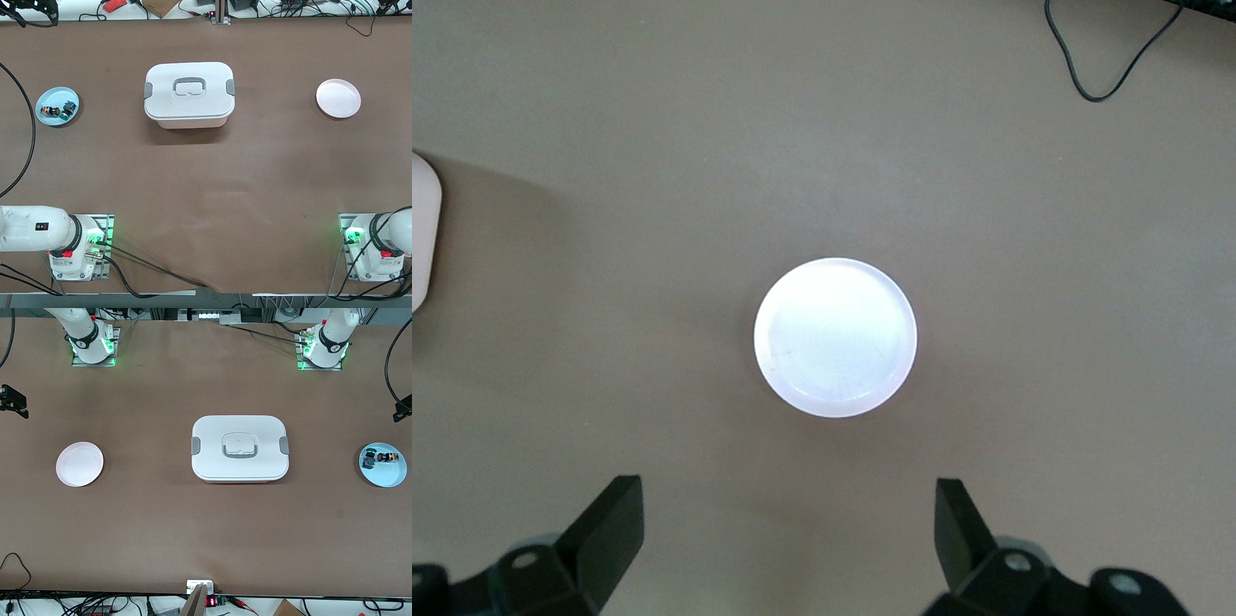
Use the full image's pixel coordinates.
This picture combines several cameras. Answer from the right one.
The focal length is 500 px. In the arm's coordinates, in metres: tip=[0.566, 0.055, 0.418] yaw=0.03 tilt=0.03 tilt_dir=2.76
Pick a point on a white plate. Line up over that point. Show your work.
White plate: at (836, 337)
Where the gripper would land: (824, 323)
Gap right in the image ≈ 0.016 m
Gap up in the image ≈ -0.015 m
Image right, in the arm's axes = (cos(yaw), sin(yaw)) = (cos(0.03), sin(0.03)) = (1.000, 0.030)
Image up, in the arm's axes = (-sin(yaw), cos(yaw)) = (-0.030, 1.000)
Move = gap right × image right + gap up × image up = 0.016 × (1.000, 0.030) + (-0.015) × (-0.030, 1.000) = (0.016, -0.015) m
Goal = tip + move = (0.566, 0.055) + (0.016, -0.015) = (0.582, 0.040) m
Length of the move = √(0.016² + (-0.015)²) = 0.022 m
Lined up to begin with (within 0.02 m)? 0.022 ≥ 0.02, so no
